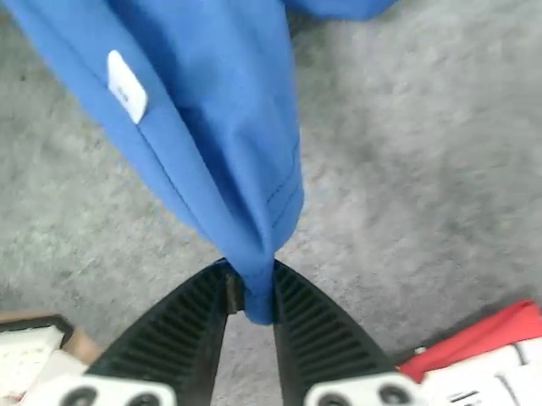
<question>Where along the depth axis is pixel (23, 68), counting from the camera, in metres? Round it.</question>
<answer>Approximately 0.20 m.</answer>
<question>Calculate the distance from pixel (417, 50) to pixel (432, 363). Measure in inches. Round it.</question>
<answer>I get 8 in.</answer>
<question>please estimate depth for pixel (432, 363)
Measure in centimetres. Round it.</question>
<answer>Maybe 26 cm.</answer>
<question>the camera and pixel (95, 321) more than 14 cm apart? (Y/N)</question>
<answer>Y.</answer>
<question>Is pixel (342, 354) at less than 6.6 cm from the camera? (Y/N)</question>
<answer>N.</answer>
